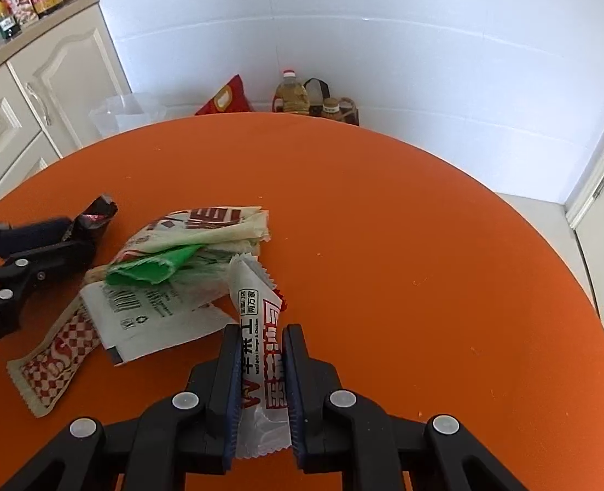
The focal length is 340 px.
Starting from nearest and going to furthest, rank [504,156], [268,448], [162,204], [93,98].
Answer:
[268,448], [162,204], [93,98], [504,156]

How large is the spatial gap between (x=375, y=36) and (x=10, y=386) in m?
0.966

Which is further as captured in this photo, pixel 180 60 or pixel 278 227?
pixel 180 60

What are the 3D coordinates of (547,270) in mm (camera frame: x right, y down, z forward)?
(142, 14, 155)

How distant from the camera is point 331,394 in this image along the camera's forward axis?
0.080 m

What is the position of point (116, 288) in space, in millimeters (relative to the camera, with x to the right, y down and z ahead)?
(-84, 20, 136)

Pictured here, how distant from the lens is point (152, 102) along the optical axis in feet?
3.061

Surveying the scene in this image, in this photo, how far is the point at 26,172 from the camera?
1.955ft

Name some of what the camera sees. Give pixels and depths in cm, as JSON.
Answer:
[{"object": "green wrapper", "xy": [176, 260], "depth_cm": 13.8}, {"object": "red-checked wrapper", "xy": [59, 359], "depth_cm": 13.5}]

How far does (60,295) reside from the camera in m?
0.158

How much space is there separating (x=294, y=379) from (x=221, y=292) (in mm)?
63

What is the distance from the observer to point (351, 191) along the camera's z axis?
19.4 cm

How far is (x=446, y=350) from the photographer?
0.136 meters

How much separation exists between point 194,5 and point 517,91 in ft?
3.139

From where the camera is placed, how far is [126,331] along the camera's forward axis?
0.408ft

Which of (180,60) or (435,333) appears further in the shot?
(180,60)

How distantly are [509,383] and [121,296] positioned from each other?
0.181 m

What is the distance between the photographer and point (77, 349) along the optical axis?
0.455 ft
